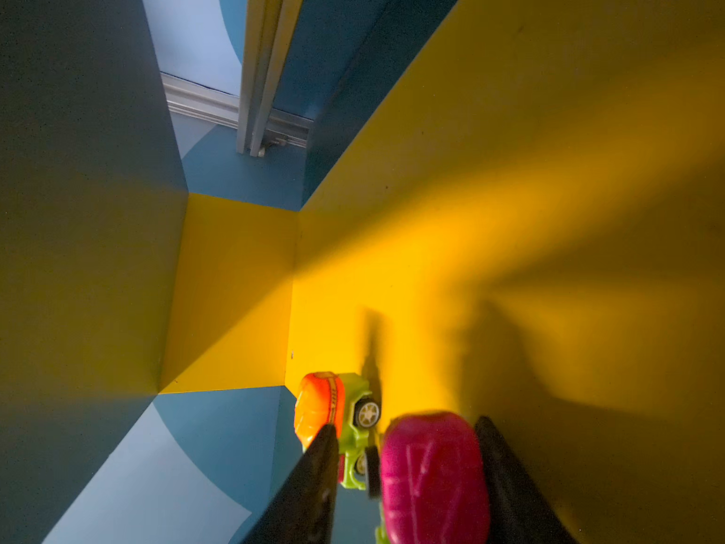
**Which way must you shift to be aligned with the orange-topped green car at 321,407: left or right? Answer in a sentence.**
To grasp the orange-topped green car at 321,407, the jaws have to slide left.

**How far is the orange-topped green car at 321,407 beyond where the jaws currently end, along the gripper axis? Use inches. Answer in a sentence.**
Along the tool axis, the orange-topped green car at 321,407 sits beyond the tool tip by 1.5 inches.

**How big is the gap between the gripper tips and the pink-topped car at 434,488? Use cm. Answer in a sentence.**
Distance from the claw tips to the pink-topped car at 434,488 is estimated at 2.1 centimetres.

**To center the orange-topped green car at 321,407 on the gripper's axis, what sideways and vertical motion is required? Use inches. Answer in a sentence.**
To line the gripper up with the orange-topped green car at 321,407 in its own frame, it should move 1.4 inches to the left and 1.2 inches down.

